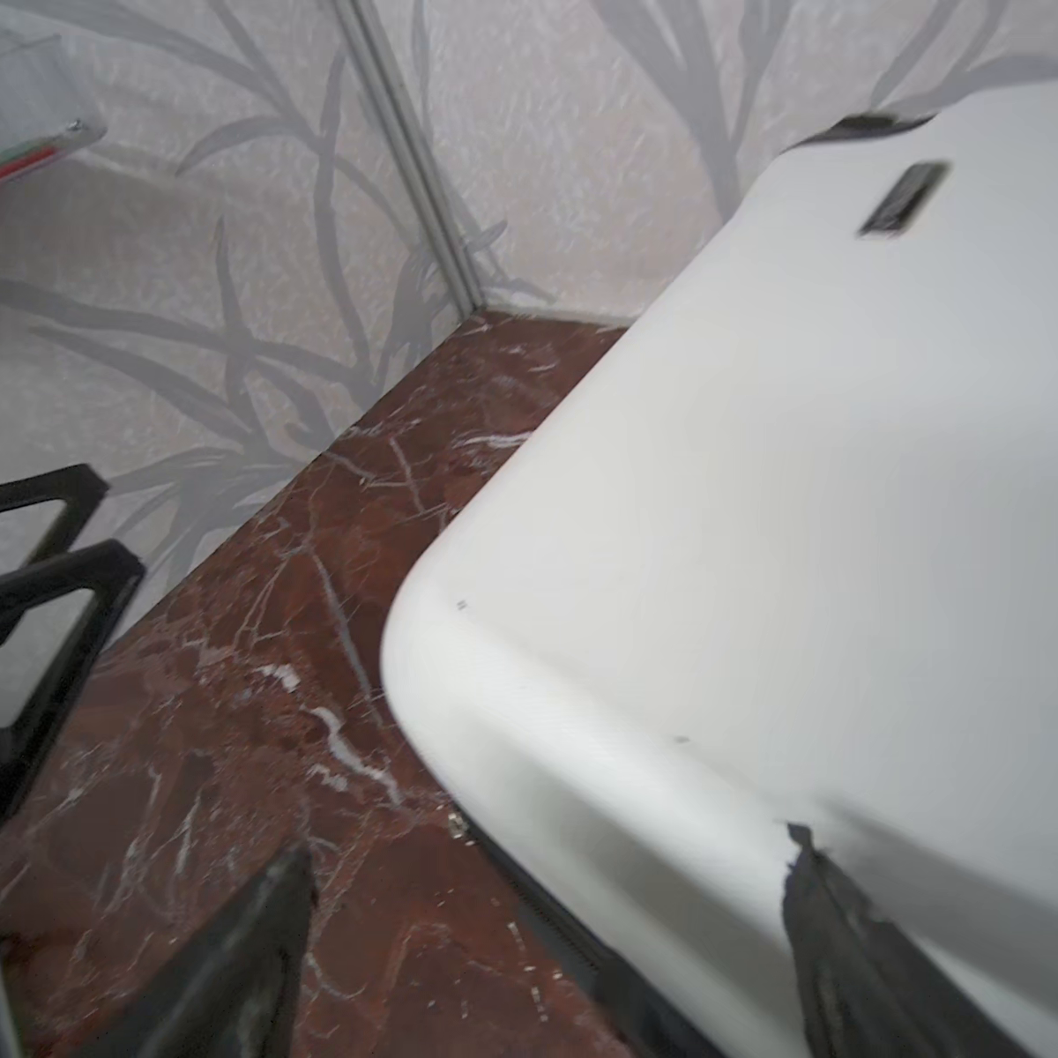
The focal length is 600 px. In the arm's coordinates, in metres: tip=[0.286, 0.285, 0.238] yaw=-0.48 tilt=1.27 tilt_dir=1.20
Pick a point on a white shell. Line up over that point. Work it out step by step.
White shell: at (905, 503)
Going straight down, the gripper lands at: (618, 961)
Error right in the image ≈ 0.086 m
Error up in the image ≈ 0.072 m
Image right, in the arm's axes = (cos(yaw), sin(yaw)) = (cos(-0.48), sin(-0.48)) = (0.887, -0.462)
Image up, in the arm's axes = (-sin(yaw), cos(yaw)) = (0.462, 0.887)
Move = error right × image right + error up × image up = 0.086 × (0.887, -0.462) + 0.072 × (0.462, 0.887) = (0.110, 0.024) m
Goal = tip + move = (0.286, 0.285) + (0.110, 0.024) = (0.396, 0.309) m
Distance to move = √(0.110² + 0.024²) = 0.113 m
Lined up already (within 0.02 m)? 0.113 ≥ 0.02, so no
